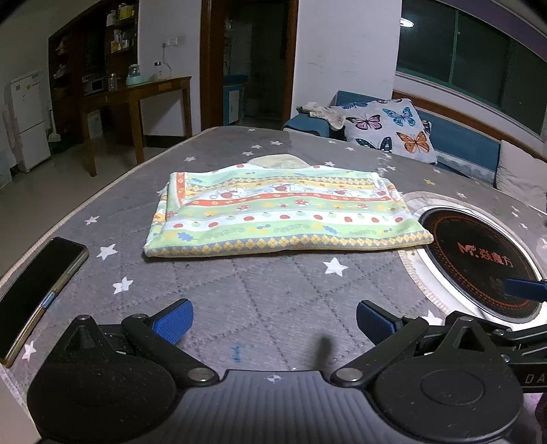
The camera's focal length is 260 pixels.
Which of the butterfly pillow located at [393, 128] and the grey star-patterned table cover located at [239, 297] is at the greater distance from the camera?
the butterfly pillow
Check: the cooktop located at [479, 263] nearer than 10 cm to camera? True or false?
false
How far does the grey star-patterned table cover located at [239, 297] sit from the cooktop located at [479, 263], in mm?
294 mm
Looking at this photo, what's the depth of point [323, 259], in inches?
10 in
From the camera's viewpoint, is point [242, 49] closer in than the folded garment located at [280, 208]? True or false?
false
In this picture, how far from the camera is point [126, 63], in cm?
198 cm
